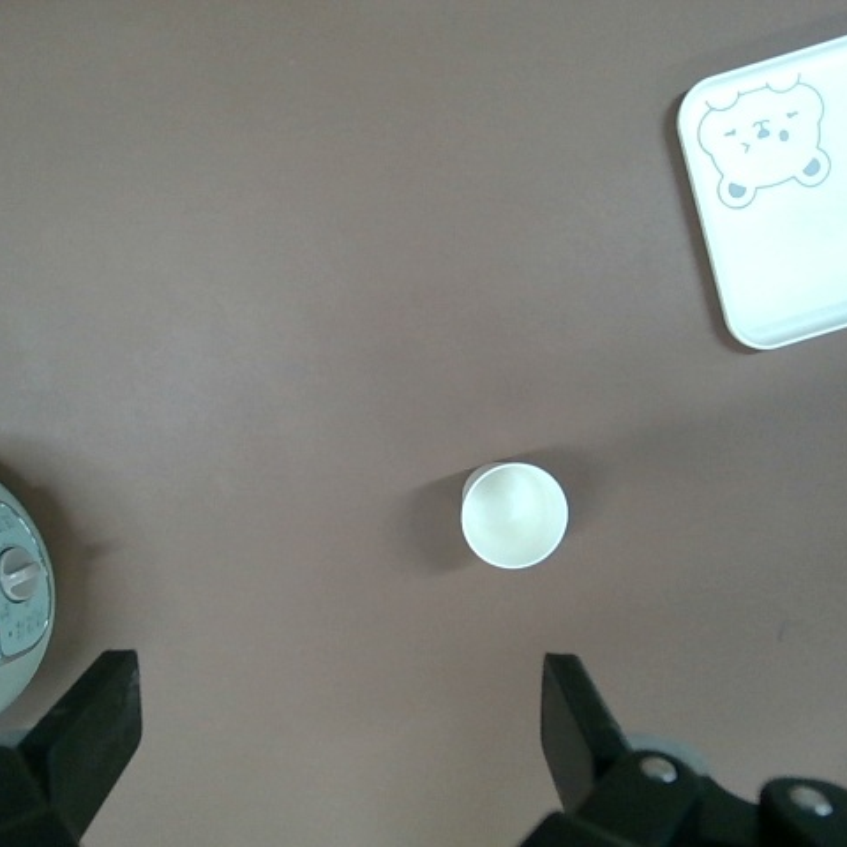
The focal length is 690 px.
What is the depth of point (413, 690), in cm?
59.0
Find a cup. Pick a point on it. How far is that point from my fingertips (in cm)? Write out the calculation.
Where the fingertips would meet: pixel (340, 689), depth ≈ 16.4 cm
Cup: pixel (516, 510), depth ≈ 51.3 cm
Forward = object depth - fingertip depth = 51.3 - 16.4 = 34.9 cm
Right of the fingertips ≈ 11.0 cm
Down from the fingertips ≈ -0.3 cm
Total distance = sqrt(forward^2 + right^2 + down^2) = sqrt(34.9^2 + 11.0^2 + (-0.3)^2) = 36.6 cm
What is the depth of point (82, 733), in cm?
12.3
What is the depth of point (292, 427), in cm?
57.2
